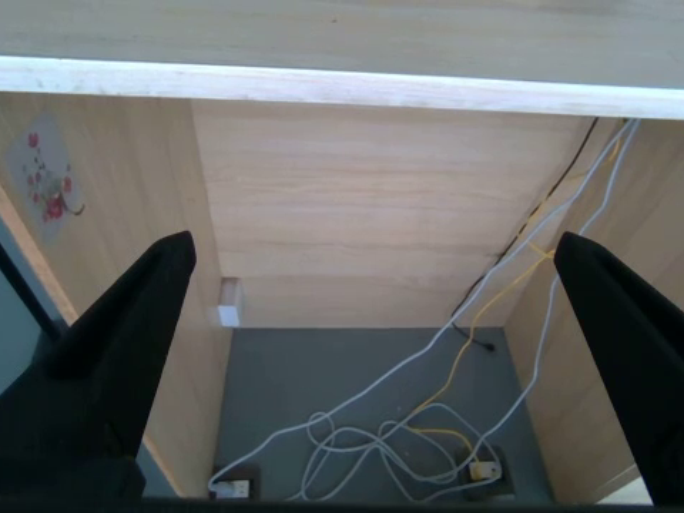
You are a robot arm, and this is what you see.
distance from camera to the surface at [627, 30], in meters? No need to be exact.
0.28 m
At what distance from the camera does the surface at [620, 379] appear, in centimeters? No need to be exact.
12 cm
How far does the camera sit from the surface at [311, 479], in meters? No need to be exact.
1.09 m
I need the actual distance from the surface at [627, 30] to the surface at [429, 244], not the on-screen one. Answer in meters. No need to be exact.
0.84 m
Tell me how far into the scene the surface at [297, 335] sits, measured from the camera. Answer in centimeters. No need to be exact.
132 cm
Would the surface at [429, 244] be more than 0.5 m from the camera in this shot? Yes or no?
yes
